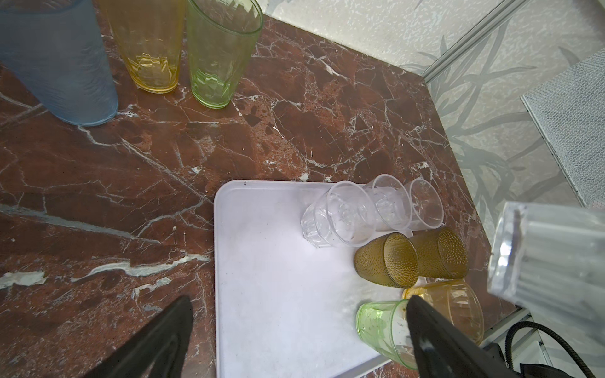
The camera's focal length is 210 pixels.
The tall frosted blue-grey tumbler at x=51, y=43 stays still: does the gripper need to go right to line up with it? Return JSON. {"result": false}
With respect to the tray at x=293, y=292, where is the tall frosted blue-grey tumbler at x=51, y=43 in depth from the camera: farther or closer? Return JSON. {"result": "closer"}
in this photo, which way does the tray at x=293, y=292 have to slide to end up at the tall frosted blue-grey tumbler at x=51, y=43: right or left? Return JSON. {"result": "left"}
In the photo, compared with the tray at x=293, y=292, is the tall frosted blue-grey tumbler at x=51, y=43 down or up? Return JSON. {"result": "up"}
